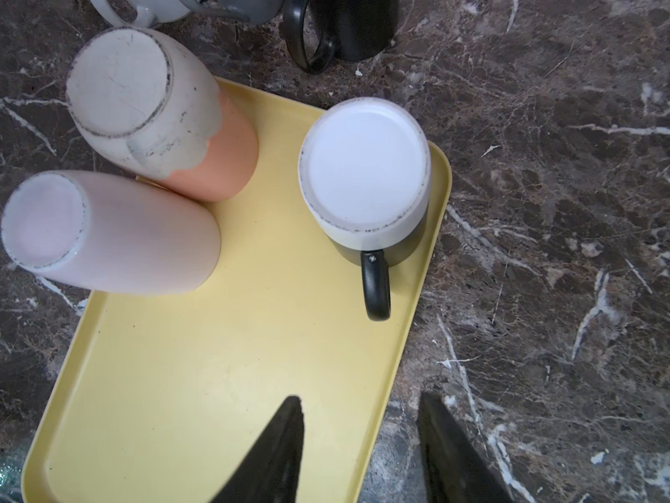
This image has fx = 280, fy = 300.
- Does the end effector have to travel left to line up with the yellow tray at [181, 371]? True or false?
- true
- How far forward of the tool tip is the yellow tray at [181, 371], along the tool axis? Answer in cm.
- 11.3 cm along the approach axis.
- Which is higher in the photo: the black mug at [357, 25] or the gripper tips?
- In the photo, the black mug at [357, 25] appears higher than the gripper tips.
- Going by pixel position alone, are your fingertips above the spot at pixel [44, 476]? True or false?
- True.
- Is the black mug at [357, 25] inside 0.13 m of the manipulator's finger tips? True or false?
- false
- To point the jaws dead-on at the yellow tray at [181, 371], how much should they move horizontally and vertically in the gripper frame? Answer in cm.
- Move the gripper 15.4 cm to the left and 11.1 cm down.
